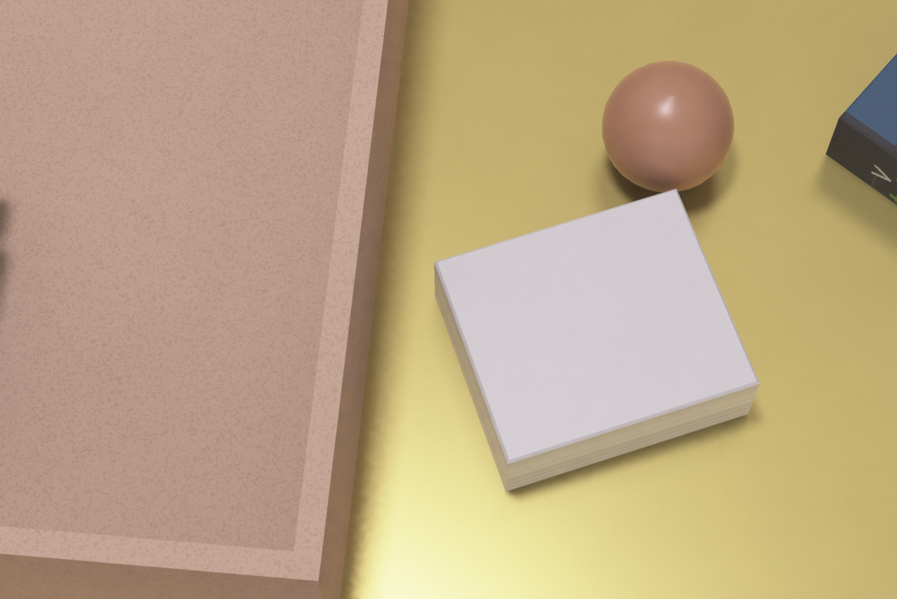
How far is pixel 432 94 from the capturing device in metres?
0.660

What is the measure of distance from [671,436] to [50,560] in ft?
0.652

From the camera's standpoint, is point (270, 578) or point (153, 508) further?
point (153, 508)

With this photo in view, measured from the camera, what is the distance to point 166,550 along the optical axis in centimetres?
51.7

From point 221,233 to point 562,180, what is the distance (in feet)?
0.375

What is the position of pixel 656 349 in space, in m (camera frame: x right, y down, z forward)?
(0.063, 0.015, 0.592)

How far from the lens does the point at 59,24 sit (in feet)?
2.193

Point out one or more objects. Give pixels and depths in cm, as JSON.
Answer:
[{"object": "box", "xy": [593, 339], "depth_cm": 59.3}]

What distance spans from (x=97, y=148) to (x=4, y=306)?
6.3 centimetres

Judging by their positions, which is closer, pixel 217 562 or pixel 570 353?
pixel 217 562

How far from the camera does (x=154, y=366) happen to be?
0.617m

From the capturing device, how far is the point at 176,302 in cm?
62.6

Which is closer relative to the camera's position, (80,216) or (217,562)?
(217,562)

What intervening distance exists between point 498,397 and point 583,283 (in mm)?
46

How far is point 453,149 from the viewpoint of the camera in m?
0.651

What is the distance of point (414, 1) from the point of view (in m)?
0.675

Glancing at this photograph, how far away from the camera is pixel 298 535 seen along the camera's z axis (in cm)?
51.9

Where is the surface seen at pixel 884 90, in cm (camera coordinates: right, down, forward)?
(14.2, -6.8, 63.0)
